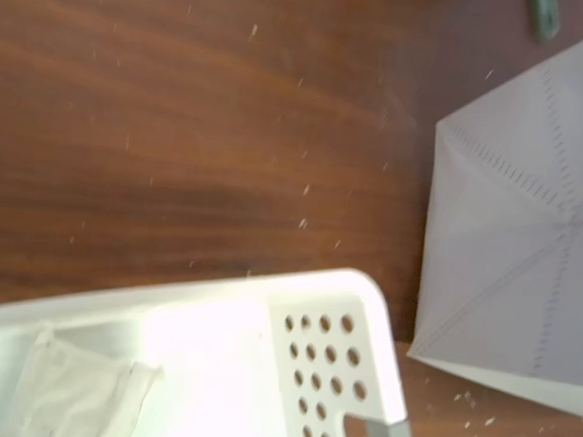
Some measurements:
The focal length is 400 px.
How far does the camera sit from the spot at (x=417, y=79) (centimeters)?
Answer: 37.9
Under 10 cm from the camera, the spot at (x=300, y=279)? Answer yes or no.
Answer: No
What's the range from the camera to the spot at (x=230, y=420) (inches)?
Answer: 9.1
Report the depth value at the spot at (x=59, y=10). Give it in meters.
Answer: 0.219
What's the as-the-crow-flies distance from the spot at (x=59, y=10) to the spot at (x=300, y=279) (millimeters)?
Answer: 208
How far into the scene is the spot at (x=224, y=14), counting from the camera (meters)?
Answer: 0.285
